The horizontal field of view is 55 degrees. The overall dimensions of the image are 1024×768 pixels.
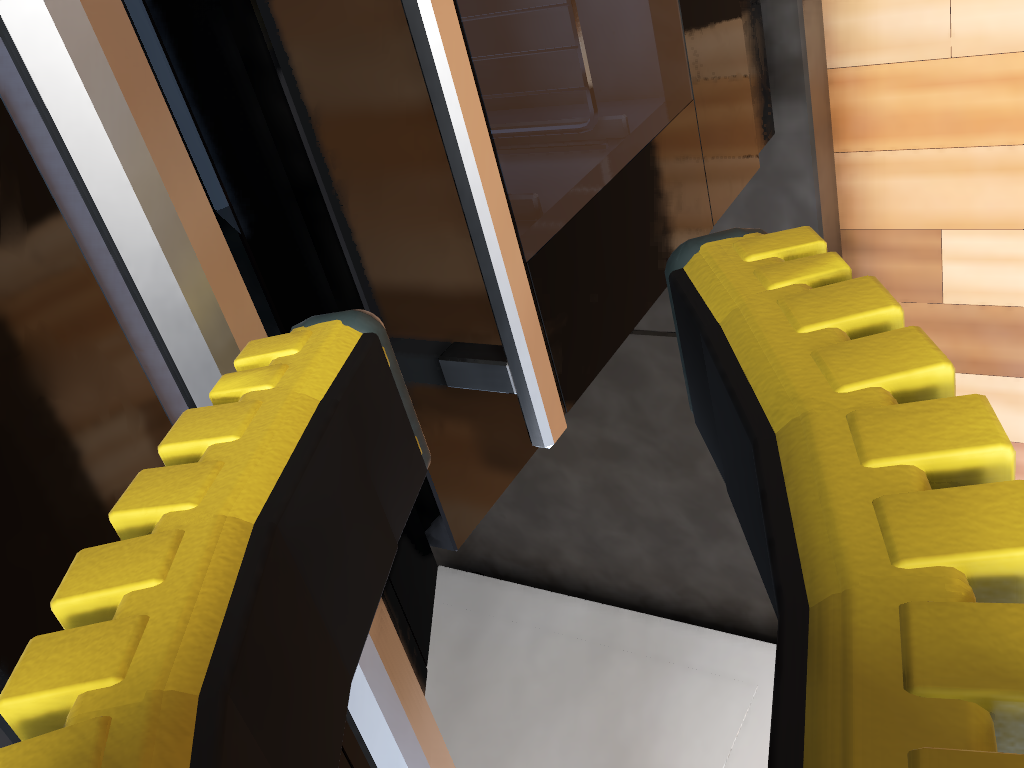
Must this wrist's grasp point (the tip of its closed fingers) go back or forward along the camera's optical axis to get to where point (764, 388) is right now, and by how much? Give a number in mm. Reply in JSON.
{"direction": "back", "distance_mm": 40}

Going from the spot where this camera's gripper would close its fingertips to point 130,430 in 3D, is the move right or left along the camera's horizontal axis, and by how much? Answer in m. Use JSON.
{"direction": "left", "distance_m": 0.084}

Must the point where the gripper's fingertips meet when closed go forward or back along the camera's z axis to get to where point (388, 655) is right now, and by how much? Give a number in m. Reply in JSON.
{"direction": "forward", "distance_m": 0.049}

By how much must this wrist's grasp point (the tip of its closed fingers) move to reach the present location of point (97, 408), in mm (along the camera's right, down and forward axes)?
(-87, 6, 54)

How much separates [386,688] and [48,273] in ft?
0.34

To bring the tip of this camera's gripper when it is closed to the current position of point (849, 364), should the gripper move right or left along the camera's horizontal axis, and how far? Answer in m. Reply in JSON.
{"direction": "right", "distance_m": 0.029}

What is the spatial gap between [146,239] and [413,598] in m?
0.27

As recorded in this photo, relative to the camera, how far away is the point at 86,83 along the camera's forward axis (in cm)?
12.6

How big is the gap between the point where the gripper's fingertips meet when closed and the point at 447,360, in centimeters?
27.5

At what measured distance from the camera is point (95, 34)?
0.12 m

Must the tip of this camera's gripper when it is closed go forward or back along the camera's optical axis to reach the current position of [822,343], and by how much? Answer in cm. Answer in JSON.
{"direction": "back", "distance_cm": 3.8}

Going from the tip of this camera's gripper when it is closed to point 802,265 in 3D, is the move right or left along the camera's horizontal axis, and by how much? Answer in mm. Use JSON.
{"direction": "right", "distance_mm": 31}

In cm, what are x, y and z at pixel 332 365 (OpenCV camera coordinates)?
(-2.4, -0.2, 12.9)

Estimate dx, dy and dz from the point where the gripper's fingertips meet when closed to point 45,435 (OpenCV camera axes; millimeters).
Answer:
(-89, 10, 36)

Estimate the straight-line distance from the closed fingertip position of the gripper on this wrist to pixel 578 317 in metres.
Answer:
0.38

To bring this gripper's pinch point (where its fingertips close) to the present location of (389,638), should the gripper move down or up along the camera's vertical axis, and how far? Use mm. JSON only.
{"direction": "down", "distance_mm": 51}

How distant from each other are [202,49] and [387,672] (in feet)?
0.65

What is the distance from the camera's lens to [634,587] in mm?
1247

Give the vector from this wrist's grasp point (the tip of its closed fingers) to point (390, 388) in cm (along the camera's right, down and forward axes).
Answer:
(-2.1, 0.2, -0.1)

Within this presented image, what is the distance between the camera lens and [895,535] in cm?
7.6
